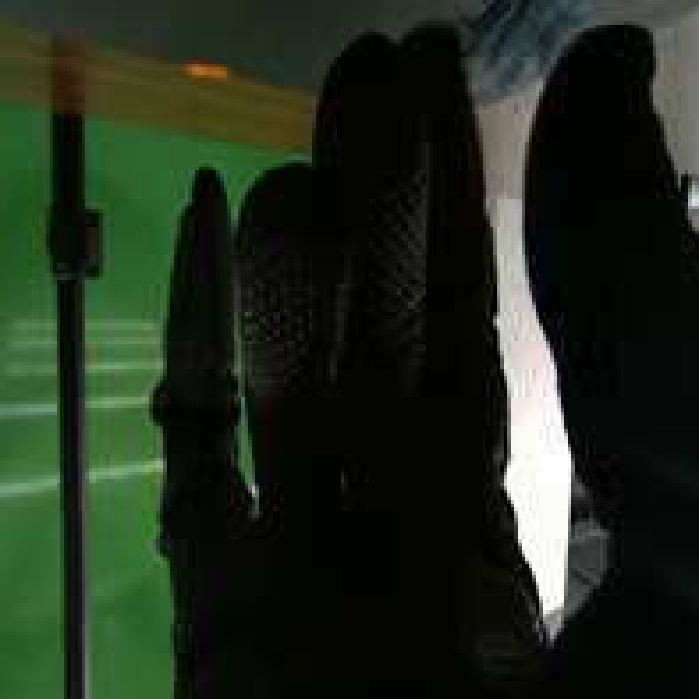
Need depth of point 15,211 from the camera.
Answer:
The depth of point 15,211 is 91.2 centimeters.
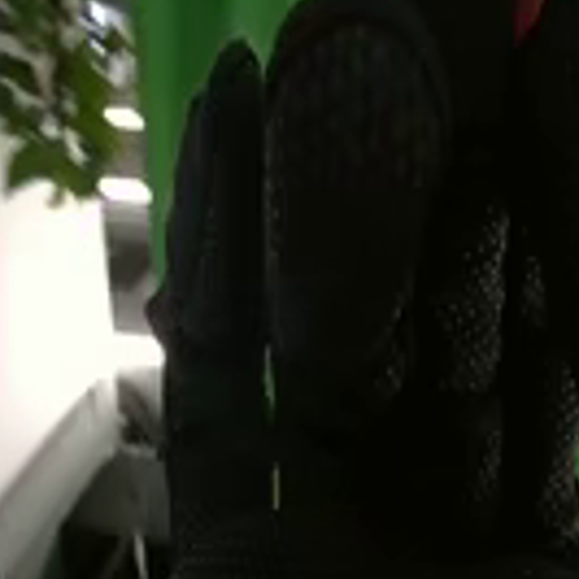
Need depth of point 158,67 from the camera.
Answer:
The depth of point 158,67 is 130.4 centimeters.
